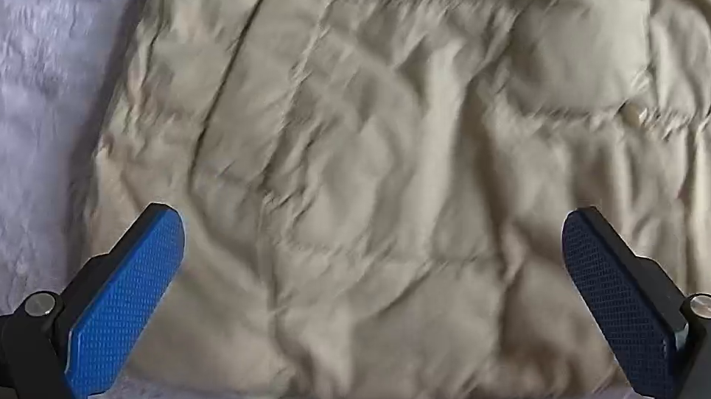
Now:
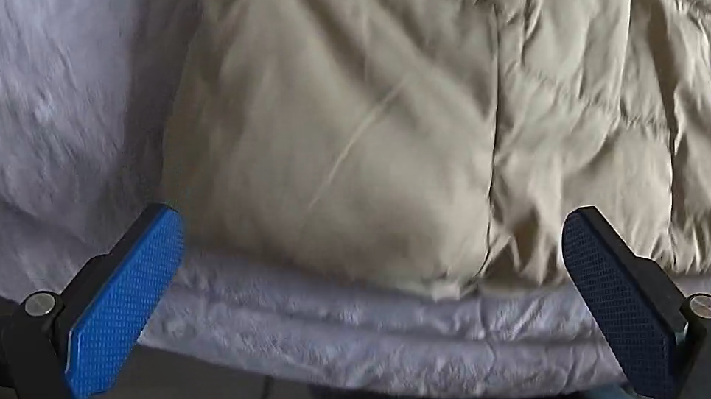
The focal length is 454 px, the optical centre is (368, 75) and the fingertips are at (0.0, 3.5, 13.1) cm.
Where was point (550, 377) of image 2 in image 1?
out of view
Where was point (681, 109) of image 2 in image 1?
[517, 240]
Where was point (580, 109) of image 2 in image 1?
[365, 266]
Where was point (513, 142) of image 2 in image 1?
[284, 301]
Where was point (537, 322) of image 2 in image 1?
out of view
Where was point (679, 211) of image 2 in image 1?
[505, 344]
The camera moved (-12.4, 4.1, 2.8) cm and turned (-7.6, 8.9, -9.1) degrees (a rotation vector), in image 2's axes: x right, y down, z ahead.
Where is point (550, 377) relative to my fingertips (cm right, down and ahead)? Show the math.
Match in image 1: out of view, so can't triangulate
Depth ~ 18.7 cm
Right of the camera ~ 9.6 cm
Down from the camera ~ 16.0 cm
Offset = (right, down, depth) - fingertips = (9.6, 16.0, 18.7) - (0.0, 3.5, 13.1) = (9.6, 12.5, 5.6) cm
Between the fingers? no
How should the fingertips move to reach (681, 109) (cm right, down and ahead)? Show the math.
Match in image 1: (517, 240)
Lens distortion: too large to triangulate
Depth ~ 17.9 cm
Right of the camera ~ 15.0 cm
Down from the camera ~ 1.6 cm
Offset = (right, down, depth) - fingertips = (15.0, 1.6, 17.9) - (0.0, 3.5, 13.1) = (15.0, -1.9, 4.8) cm
Between the fingers? no
